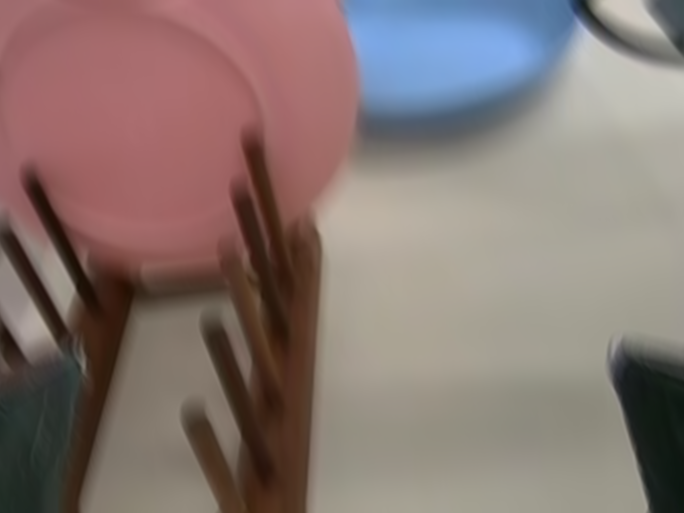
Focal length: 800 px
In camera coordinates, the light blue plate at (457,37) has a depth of 22.3 inches.
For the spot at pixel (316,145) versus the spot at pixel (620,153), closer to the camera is the spot at pixel (316,145).
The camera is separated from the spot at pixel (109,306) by 14.6 inches.
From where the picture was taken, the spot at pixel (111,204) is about 14.0 inches away.
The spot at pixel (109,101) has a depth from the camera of 12.7 inches.
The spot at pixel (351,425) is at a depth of 12.2 inches.
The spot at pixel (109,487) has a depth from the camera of 12.1 inches.
